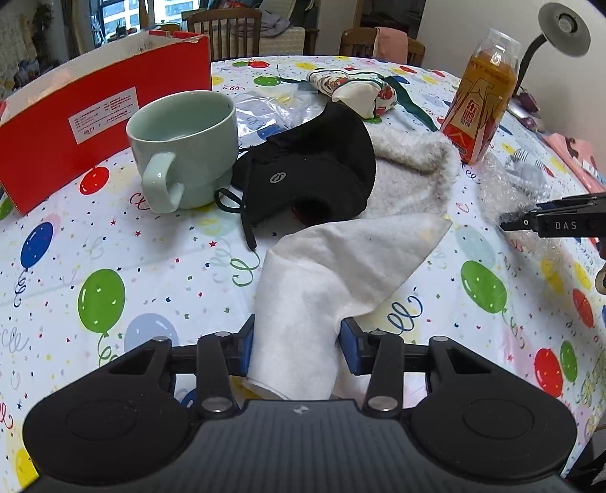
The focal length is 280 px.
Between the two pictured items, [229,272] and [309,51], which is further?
[309,51]

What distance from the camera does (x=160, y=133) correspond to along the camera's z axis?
0.210 metres

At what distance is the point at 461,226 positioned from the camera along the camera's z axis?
0.236 m

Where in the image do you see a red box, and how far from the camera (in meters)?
[95,114], 0.205 meters

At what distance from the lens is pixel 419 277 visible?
19.8 centimetres

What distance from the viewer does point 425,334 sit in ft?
0.562

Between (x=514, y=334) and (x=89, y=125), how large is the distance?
0.434 meters

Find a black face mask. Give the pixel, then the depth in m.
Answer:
(314,171), 0.201 m

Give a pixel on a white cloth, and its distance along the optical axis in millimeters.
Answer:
(341, 262), 144 millimeters

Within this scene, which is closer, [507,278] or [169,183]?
[169,183]

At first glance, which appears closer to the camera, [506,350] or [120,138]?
[506,350]

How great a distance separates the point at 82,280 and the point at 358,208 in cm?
22.0

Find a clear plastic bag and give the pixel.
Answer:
(265,110)

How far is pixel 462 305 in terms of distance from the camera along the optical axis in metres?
0.186

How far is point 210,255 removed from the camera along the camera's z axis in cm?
19.4

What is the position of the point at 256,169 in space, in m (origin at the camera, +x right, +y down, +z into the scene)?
(-0.035, -0.068, 0.221)

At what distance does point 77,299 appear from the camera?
0.160 meters

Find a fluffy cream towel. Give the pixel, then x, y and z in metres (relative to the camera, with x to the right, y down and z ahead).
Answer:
[413, 171], at (0.117, -0.085, 0.269)

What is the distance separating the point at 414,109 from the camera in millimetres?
370

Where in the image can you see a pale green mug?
[186, 140]

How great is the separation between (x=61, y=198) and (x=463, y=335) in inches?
15.31

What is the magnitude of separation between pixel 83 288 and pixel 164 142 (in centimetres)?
12.3

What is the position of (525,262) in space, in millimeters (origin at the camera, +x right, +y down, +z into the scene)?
(227, 10, 218)
